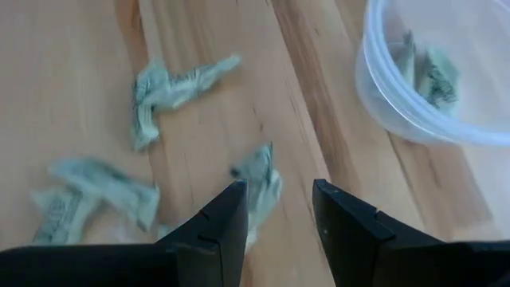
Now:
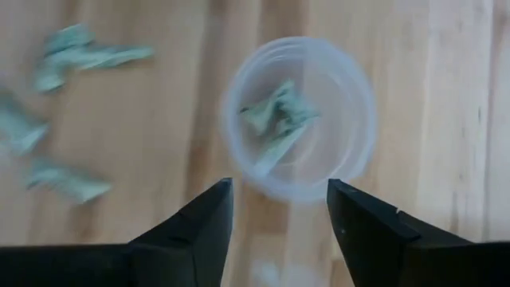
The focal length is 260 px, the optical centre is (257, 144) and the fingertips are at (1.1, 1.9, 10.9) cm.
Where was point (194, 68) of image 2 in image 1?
[286, 60]
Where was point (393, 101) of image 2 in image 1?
out of view
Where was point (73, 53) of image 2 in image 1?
[161, 91]
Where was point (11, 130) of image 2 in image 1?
[125, 203]
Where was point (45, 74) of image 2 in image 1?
[140, 127]
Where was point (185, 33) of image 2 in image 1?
[260, 27]
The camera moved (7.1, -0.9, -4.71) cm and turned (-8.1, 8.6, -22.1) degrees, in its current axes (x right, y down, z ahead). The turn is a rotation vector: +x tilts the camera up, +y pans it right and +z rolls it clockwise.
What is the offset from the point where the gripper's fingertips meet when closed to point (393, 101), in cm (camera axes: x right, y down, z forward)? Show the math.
In image 1: out of view, so can't triangulate
Depth ≈ 25.4 cm
Right of the camera = (x - centre x) · depth / focal length = (393 - 257) · 25.4 / 260 = 13.3 cm
Down from the camera = (y - centre y) · depth / focal length = (101 - 144) · 25.4 / 260 = -4.2 cm
Offset = (right, down, depth) - fingertips = (13.3, -4.2, 25.4) - (1.1, 1.9, 10.9) = (12.2, -6.1, 14.5) cm
Between the fingers? no
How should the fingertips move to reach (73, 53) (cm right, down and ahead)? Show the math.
In image 1: (161, 91)
Lens distortion: small
With the camera's turn undone = (161, 91) rotated by (8.1, -8.6, 22.1) degrees = (147, 2)
Disparity in x = 147 - 73 = 74 px
Pixels from centre = 147 - 257 = -110 px
Depth = (focal length · move right - pixels from centre · move ahead) / disparity = (260 · 7.1 - (-110) · (-4.71)) / 74 = (1846 - 518.1) / 74 = 1327.9 / 74 = 17.9 cm
Right of the camera ≈ -12.8 cm
Down from the camera ≈ -6.4 cm
Offset = (right, down, depth) - fingertips = (-12.8, -6.4, 17.9) - (1.1, 1.9, 10.9) = (-13.9, -8.3, 7.0) cm
Between the fingers? no
